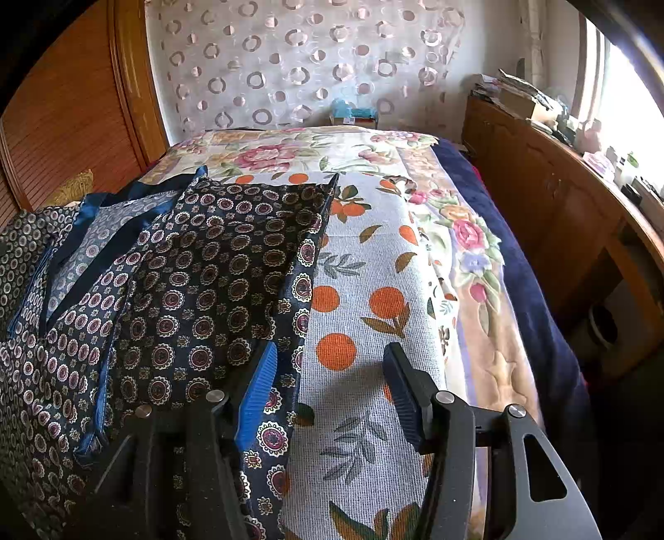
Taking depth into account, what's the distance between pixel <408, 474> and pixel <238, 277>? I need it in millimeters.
Roughly 146 mm in a straight line.
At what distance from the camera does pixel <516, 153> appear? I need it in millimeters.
1012 mm, roughly.
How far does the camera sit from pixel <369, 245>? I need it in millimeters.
Looks like 181 mm.
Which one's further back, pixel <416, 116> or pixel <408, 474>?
Pixel <416, 116> is the farther one.
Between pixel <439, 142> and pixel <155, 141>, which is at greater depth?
Pixel <155, 141>, I'd say.
